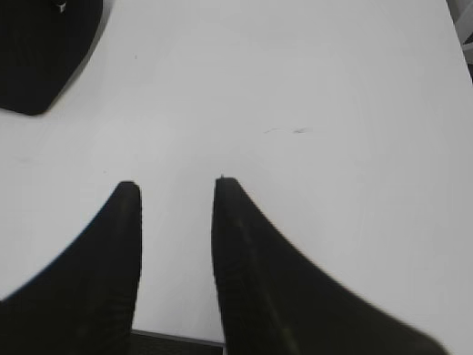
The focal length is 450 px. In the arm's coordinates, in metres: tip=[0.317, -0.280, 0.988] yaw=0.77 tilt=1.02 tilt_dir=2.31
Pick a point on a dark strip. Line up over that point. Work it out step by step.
Dark strip: at (174, 342)
Where the gripper would land: (157, 345)
Gap right in the picture ≈ 0.011 m
Gap up in the picture ≈ 0.002 m
Picture right, in the arm's axes = (cos(yaw), sin(yaw)) = (cos(0.77), sin(0.77)) = (0.718, 0.696)
Picture up, in the arm's axes = (-sin(yaw), cos(yaw)) = (-0.696, 0.718)
Move = gap right · picture right + gap up · picture up = 0.011 · (0.718, 0.696) + 0.002 · (-0.696, 0.718) = (0.007, 0.009) m
New position = tip + move = (0.317, -0.280) + (0.007, 0.009) = (0.324, -0.271) m
Length of the move = √(0.007² + 0.009²) = 0.011 m
Lined up to begin with (within 0.02 m)? 0.011 < 0.02, so yes
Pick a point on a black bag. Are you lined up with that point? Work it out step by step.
Black bag: at (10, 12)
Where the gripper would land: (157, 345)
Gap right in the picture ≈ -0.115 m
Gap up in the picture ≈ 0.212 m
Picture right, in the arm's axes = (cos(yaw), sin(yaw)) = (cos(0.77), sin(0.77)) = (0.718, 0.696)
Picture up, in the arm's axes = (-sin(yaw), cos(yaw)) = (-0.696, 0.718)
Move = gap right · picture right + gap up · picture up = -0.115 · (0.718, 0.696) + 0.212 · (-0.696, 0.718) = (-0.230, 0.072) m
New position = tip + move = (0.317, -0.280) + (-0.230, 0.072) = (0.087, -0.208) m
Length of the move = √((-0.230)² + 0.072²) = 0.241 m
Lined up (within 0.02 m)? 0.241 ≥ 0.02, so no
